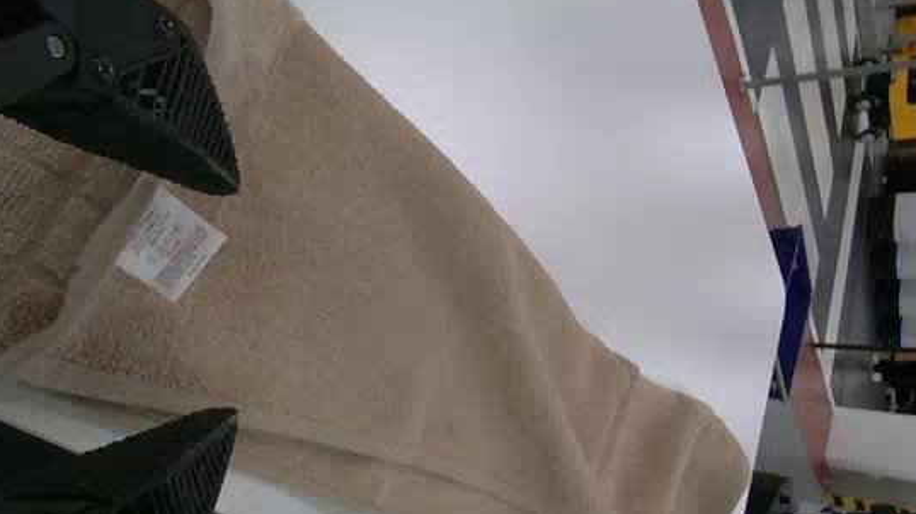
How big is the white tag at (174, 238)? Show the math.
Actual span ≈ 3.0 cm
Endpoints: (145, 283), (193, 211)
Span in the image = sqrt((193 - 145)^2 + (283 - 211)^2) = 87 px
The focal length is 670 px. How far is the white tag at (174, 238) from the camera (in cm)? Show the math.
Depth = focal length * actual span / span in the image = 670 * 3.0 / 87 = 23.1 cm
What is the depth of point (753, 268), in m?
0.858
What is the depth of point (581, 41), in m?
0.477
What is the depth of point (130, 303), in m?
0.219
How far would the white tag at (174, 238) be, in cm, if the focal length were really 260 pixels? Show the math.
Depth = focal length * actual span / span in the image = 260 * 3.0 / 87 = 9.0 cm
